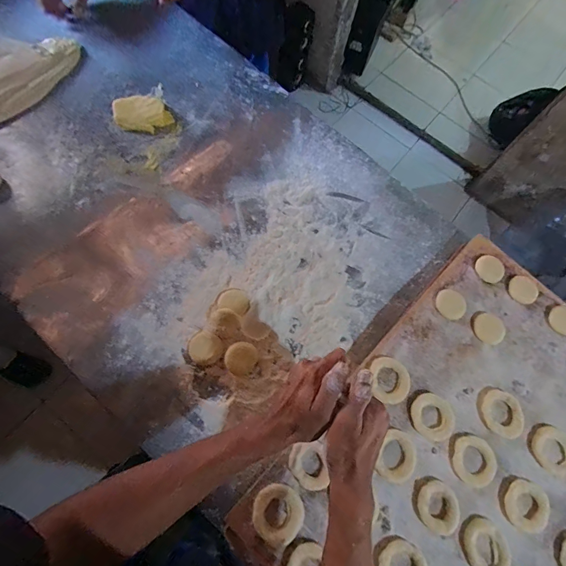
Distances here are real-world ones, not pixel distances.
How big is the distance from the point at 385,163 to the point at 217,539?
1751mm

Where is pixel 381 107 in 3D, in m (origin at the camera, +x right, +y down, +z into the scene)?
(0.569, -1.016, 2.024)

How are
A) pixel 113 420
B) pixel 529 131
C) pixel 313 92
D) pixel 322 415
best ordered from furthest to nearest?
pixel 313 92
pixel 529 131
pixel 113 420
pixel 322 415

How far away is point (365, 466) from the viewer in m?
0.357

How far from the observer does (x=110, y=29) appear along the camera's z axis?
2.494 feet

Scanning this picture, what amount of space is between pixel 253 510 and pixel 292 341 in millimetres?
234

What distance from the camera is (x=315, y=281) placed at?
595 mm

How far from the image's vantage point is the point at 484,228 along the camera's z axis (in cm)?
170.6

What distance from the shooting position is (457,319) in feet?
1.858

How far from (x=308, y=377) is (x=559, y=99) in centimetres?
170.7

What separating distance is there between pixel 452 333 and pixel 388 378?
13.4 cm

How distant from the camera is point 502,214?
168.6cm

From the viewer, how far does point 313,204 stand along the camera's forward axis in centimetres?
64.8

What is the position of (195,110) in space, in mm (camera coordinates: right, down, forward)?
(-172, -338, 686)

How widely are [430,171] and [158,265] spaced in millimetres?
1675

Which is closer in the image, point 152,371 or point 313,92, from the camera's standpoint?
point 152,371

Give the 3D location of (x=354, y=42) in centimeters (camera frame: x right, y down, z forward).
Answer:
(39.6, -132.9, 193.8)

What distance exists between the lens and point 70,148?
0.642 m

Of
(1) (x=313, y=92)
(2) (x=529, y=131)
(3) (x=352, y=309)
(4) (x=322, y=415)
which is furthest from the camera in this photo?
(1) (x=313, y=92)

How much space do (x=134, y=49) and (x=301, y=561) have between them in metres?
0.972

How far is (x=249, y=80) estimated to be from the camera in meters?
0.732

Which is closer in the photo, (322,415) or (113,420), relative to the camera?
(322,415)

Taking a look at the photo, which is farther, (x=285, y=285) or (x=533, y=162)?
(x=533, y=162)
